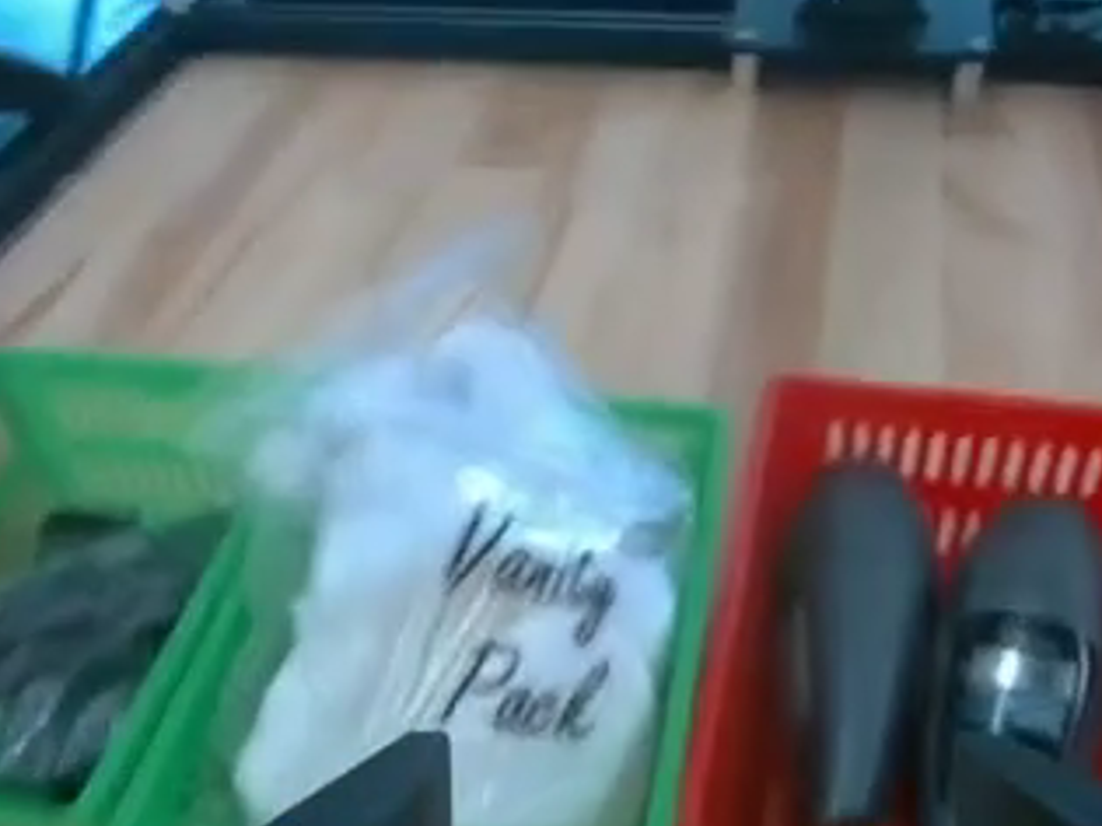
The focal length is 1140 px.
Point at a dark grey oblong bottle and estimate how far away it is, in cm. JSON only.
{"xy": [855, 561], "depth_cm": 28.7}
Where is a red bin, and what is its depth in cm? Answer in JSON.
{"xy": [984, 446], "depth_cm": 31.2}
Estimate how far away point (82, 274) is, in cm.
47.9
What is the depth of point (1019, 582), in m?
0.281
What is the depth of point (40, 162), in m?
0.527
